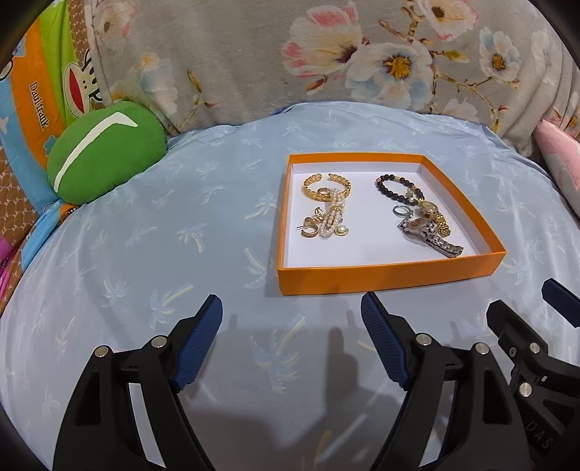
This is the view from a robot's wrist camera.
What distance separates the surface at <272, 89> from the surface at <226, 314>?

About 49.3 centimetres apart.

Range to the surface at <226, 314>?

It's roughly 15.7 centimetres from the lens.

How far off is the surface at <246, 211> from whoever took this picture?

25.8 centimetres.

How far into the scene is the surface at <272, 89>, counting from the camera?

Estimated at 44.2 centimetres.

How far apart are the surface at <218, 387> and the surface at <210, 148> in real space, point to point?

approx 41.6 centimetres

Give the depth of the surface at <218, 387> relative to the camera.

11.3 centimetres or so.

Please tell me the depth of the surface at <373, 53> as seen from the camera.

Around 33.8 centimetres.

